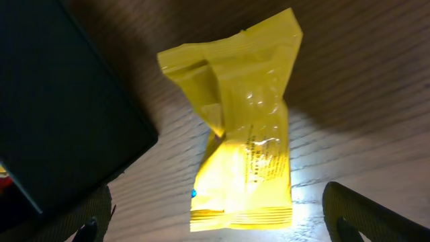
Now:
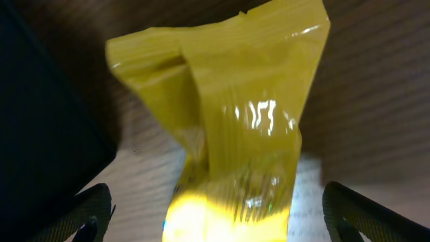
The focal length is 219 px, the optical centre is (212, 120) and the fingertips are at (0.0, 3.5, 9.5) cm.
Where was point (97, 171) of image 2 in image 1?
[142, 152]
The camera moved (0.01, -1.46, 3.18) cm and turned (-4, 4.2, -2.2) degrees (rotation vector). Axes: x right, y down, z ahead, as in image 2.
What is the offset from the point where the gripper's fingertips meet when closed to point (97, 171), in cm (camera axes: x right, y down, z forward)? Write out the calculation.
Same point in image 1: (142, 152)
Lens distortion: small
Without the rotation = (142, 152) rotated by (4, -4.2, 2.2) degrees = (124, 134)
Disparity in y = 134 − 171 = -37 px
Pixels from centre = 134 − 120 = 14 px
Depth = (focal length × move down − pixels from centre × move ahead) ÷ disparity = (219 × (-1.46) − 14 × 3.18) ÷ (-37) = (-319.74 − 44.52) ÷ (-37) = -364.26 ÷ (-37) = 9.8 cm
Right of the camera = (x − centre x) × depth ÷ focal length = (97 − 212) × 9.8 ÷ 219 = -5.1 cm
Down from the camera = (y − centre y) × depth ÷ focal length = (171 − 120) × 9.8 ÷ 219 = 2.3 cm
From the fingertips = (right, down, depth) − fingertips = (-5.1, 2.3, 9.8) − (0.0, 3.5, 9.5) = (-5.1, -1.2, 0.3) cm
Would closing now pinch that exact spot? no
